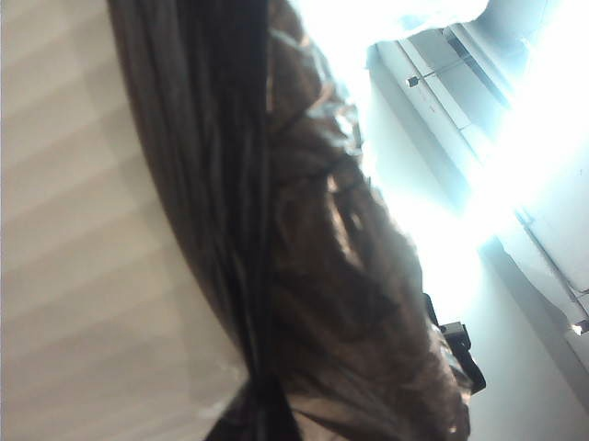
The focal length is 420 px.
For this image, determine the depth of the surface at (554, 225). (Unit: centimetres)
360.4
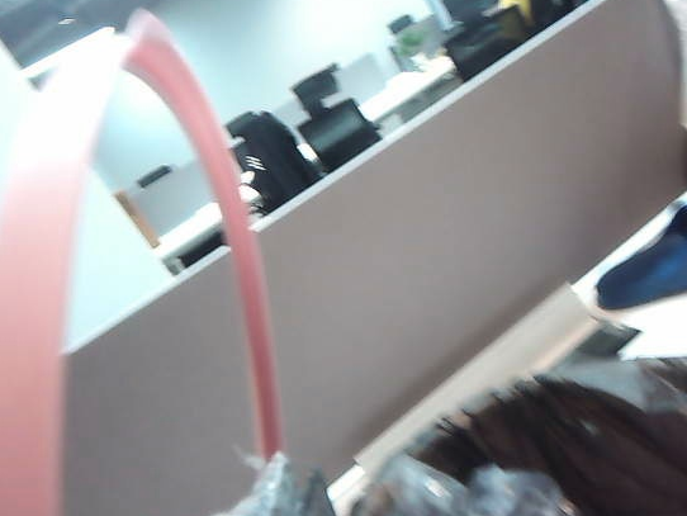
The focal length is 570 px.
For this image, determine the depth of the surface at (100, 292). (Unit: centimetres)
221.5
